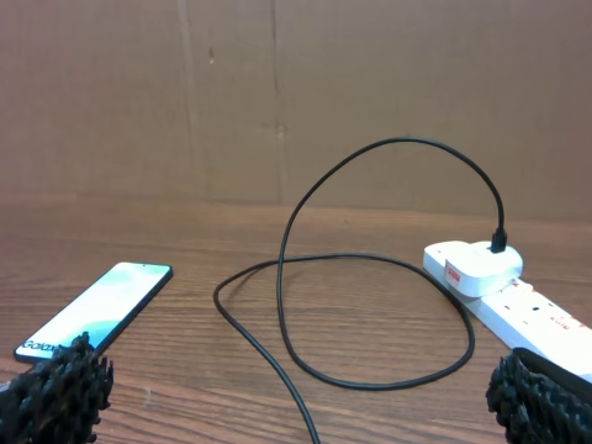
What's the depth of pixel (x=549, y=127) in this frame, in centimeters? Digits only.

52.7

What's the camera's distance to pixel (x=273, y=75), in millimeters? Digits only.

585

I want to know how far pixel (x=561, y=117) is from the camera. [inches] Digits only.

20.4

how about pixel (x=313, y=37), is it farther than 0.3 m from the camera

Yes

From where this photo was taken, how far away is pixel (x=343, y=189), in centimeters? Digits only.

63.0

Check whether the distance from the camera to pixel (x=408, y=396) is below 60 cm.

Yes

